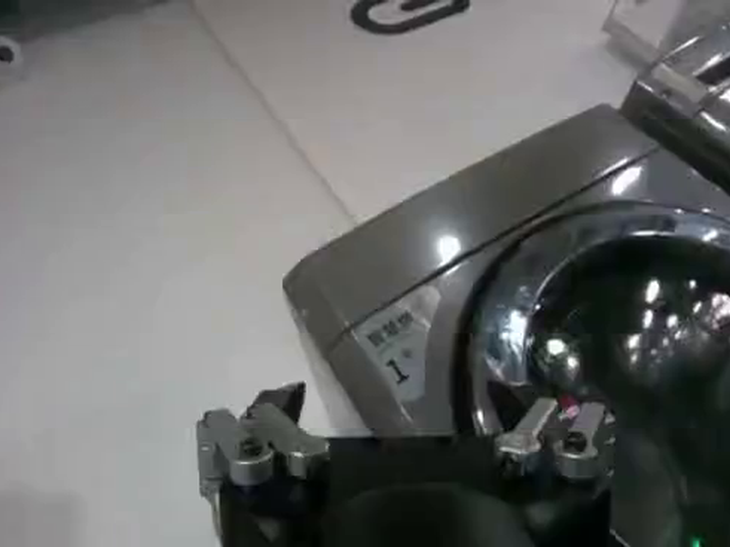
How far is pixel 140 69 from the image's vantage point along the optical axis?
94.81 inches

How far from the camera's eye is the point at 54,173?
2047mm

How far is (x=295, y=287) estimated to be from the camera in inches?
28.09

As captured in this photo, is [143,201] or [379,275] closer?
[379,275]

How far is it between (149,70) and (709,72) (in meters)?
2.336

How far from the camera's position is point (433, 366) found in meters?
0.616

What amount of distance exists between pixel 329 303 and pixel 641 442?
0.446 meters

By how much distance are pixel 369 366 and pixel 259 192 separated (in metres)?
1.448

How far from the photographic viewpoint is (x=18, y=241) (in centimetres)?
186.2

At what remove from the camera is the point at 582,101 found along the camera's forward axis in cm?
214.6

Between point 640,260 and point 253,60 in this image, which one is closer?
point 640,260

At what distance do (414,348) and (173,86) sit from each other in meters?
2.172

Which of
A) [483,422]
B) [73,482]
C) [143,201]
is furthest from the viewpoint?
[143,201]

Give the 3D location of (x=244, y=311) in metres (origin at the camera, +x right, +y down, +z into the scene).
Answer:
(-0.402, 0.127, 1.654)

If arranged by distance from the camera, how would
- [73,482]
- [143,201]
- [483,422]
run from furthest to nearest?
[143,201]
[73,482]
[483,422]

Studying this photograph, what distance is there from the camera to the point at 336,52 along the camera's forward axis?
7.909 feet

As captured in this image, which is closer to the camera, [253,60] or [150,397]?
[150,397]

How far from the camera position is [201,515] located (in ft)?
4.326

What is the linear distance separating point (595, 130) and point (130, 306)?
1515 millimetres

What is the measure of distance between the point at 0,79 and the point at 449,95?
2148 mm

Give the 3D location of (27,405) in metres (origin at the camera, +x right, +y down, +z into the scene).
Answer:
(-1.033, 0.403, 1.515)

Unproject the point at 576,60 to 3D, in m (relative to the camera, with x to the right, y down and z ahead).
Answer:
(1.005, -1.015, 2.308)

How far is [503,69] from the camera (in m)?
2.289
